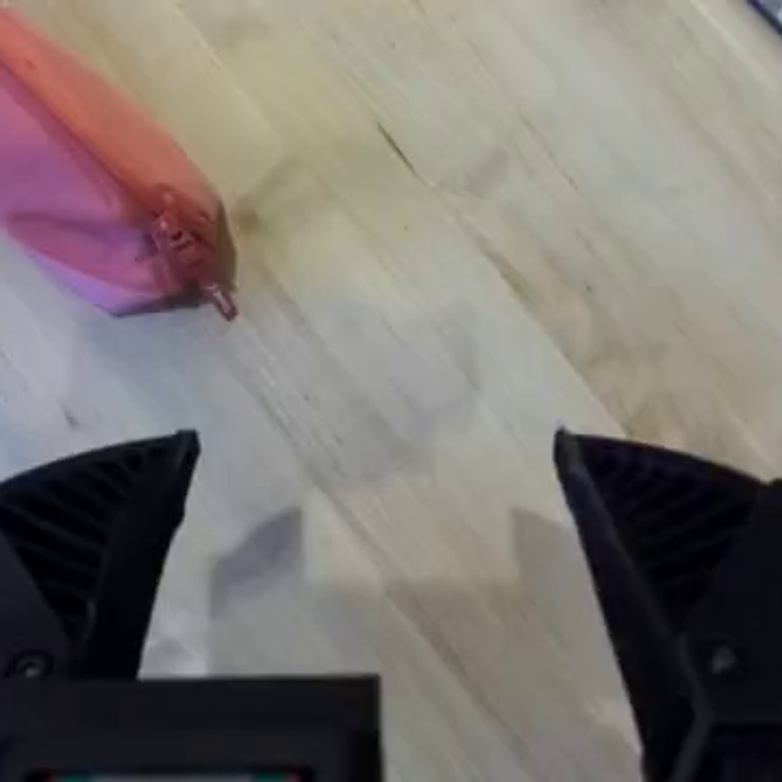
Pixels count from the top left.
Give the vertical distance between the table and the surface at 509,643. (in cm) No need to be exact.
0 centimetres
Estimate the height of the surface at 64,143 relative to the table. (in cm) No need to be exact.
8 centimetres
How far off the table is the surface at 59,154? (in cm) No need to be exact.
7 centimetres
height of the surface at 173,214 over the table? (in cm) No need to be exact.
7 centimetres
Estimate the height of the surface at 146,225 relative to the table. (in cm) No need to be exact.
7 centimetres
